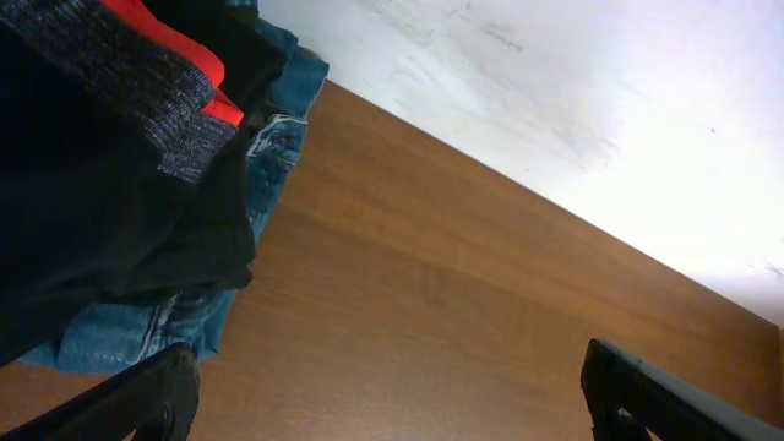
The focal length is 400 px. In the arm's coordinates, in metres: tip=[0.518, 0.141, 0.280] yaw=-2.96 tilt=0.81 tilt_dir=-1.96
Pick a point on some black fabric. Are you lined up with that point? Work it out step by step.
Black fabric: at (98, 207)
Where the gripper would land if lowered straight down: (227, 318)
Gap right in the image ≈ -0.074 m
Gap up in the image ≈ 0.048 m
Image right, in the arm's axes = (cos(yaw), sin(yaw)) = (cos(-2.96), sin(-2.96)) = (-0.984, -0.181)
Image up, in the arm's axes = (-sin(yaw), cos(yaw)) = (0.181, -0.984)
Move = gap right × image right + gap up × image up = -0.074 × (-0.984, -0.181) + 0.048 × (0.181, -0.984) = (0.082, -0.034) m
Goal = tip + move = (0.518, 0.141) + (0.082, -0.034) = (0.600, 0.107) m
Length of the move = √(0.082² + (-0.034)²) = 0.089 m
Lined up (within 0.02 m)? 0.089 ≥ 0.02, so no
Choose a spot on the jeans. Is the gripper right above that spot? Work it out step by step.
Jeans: at (263, 161)
Where the gripper would land if lowered straight down: (227, 318)
Gap right in the image ≈ 0.010 m
Gap up in the image ≈ 0.122 m
Image right, in the arm's axes = (cos(yaw), sin(yaw)) = (cos(-2.96), sin(-2.96)) = (-0.984, -0.181)
Image up, in the arm's axes = (-sin(yaw), cos(yaw)) = (0.181, -0.984)
Move = gap right × image right + gap up × image up = 0.010 × (-0.984, -0.181) + 0.122 × (0.181, -0.984) = (0.012, -0.122) m
Goal = tip + move = (0.518, 0.141) + (0.012, -0.122) = (0.530, 0.019) m
Length of the move = √(0.012² + (-0.122)²) = 0.123 m
Lined up (within 0.02 m)? 0.123 ≥ 0.02, so no
